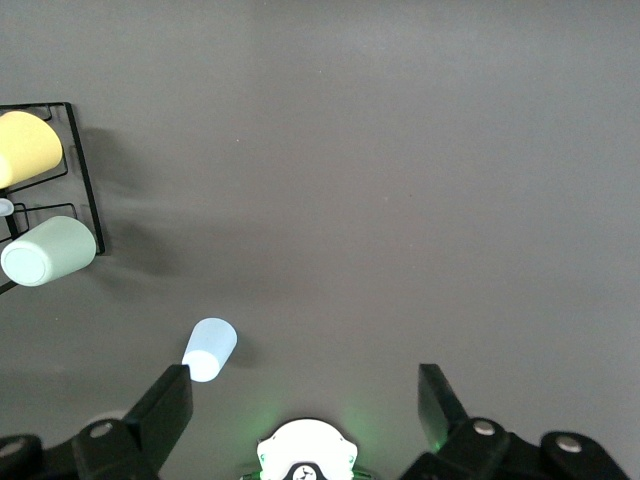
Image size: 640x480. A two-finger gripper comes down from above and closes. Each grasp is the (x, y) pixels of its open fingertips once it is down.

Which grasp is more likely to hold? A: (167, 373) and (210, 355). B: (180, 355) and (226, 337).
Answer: B

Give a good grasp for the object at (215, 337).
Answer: [[180, 344], [233, 359]]

